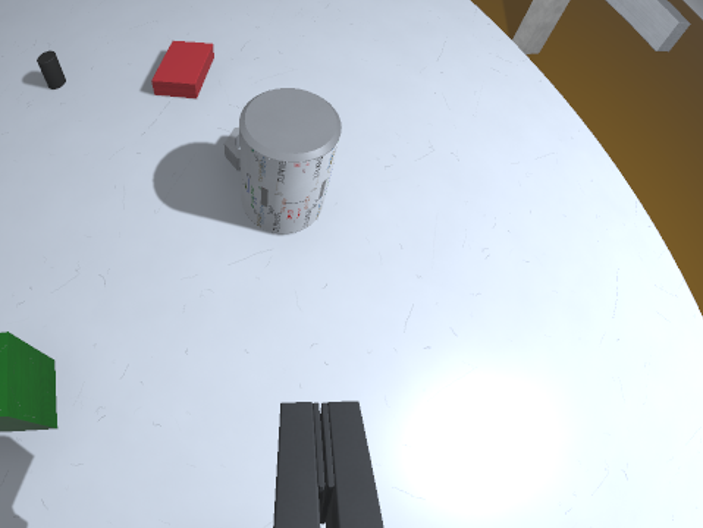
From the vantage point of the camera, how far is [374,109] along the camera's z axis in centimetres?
48.7

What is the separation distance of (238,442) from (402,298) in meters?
0.182

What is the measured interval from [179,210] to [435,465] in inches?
12.22

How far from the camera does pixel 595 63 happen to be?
1.859m

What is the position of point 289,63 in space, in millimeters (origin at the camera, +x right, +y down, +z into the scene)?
(-65, -234, 497)

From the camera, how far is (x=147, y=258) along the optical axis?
1.196ft

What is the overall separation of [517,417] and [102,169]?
450 millimetres

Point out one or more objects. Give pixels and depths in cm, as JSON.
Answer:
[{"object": "cylinder", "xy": [52, 69], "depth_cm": 40.3}, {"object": "box", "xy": [184, 69], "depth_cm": 43.7}, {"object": "can", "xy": [286, 157], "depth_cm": 30.3}]

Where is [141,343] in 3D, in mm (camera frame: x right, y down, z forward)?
(-166, 62, 333)

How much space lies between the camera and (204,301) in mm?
359

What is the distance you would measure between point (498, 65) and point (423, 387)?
0.454 meters

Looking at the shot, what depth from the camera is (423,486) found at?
1.086 feet

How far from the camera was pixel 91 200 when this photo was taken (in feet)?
1.240

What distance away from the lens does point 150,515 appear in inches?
10.99

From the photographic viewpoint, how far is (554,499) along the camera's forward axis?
34.6 centimetres
